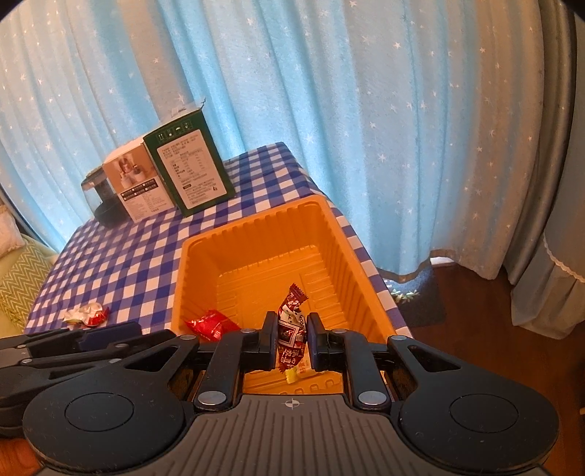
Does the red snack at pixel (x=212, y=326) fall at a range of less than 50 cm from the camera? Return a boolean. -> true
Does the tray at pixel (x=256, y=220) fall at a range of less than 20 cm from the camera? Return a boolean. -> false
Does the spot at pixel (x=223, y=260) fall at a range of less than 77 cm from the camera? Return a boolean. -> true
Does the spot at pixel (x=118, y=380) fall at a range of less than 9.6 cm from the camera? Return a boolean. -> true
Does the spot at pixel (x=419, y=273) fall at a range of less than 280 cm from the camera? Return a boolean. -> true
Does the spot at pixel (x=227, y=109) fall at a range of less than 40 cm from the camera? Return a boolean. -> false
